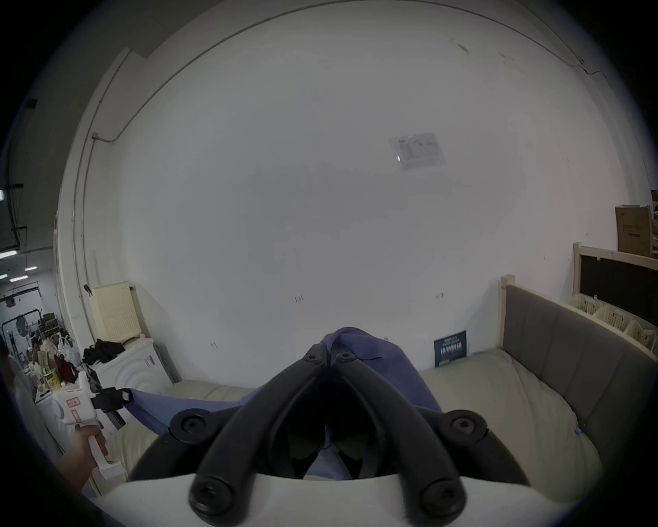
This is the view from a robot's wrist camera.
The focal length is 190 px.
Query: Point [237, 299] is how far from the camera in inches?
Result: 35.5
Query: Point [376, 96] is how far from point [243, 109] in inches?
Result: 27.4
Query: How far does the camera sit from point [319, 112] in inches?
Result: 28.8
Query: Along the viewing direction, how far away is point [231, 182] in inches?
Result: 32.9
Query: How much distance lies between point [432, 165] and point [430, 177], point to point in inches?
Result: 2.3
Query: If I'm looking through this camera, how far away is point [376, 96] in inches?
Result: 26.9
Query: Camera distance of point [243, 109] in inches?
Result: 30.6
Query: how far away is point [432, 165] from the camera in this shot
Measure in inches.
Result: 27.3
